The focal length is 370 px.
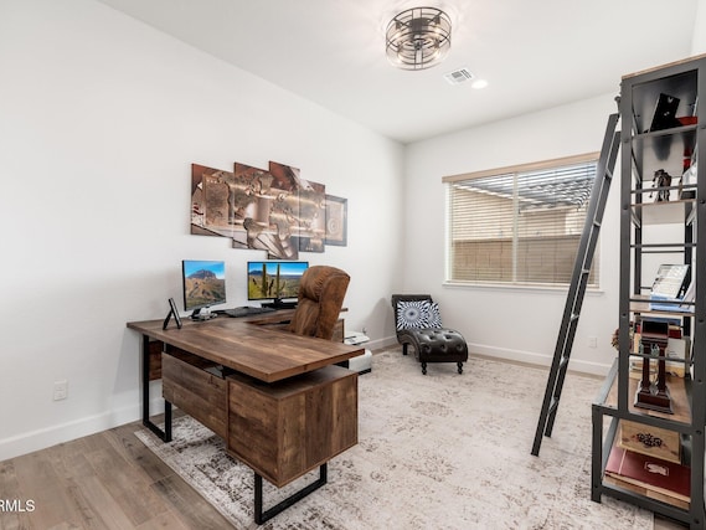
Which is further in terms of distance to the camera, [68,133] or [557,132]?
[557,132]

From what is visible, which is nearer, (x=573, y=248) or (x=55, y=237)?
(x=55, y=237)

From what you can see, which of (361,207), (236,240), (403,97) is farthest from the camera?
(361,207)

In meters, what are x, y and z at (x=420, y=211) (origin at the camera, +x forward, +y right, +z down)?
(5.31, 0.96, -0.77)

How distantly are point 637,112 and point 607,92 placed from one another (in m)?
2.33

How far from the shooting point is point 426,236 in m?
5.24

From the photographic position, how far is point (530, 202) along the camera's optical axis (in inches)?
176

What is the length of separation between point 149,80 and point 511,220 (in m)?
4.08

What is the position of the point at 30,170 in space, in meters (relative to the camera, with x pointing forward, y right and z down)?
(2.19, -1.98, -0.58)

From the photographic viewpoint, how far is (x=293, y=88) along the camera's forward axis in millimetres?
3739

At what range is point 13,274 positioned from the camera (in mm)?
2137

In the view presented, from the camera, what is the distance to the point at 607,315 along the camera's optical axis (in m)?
3.90

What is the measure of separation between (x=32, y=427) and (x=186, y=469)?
1.06m

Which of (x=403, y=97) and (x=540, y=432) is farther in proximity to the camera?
(x=403, y=97)

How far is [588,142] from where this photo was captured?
3975 mm

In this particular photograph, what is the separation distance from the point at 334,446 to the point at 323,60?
3.04 meters

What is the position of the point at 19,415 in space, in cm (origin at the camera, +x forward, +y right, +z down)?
(216, -202, 91)

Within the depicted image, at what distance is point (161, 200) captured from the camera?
280 cm

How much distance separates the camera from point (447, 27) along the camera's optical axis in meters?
2.66

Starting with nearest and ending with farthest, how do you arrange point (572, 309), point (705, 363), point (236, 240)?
point (705, 363)
point (572, 309)
point (236, 240)

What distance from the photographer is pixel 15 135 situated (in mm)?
2136

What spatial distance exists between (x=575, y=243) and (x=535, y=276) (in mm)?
548

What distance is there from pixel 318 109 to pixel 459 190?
7.11ft
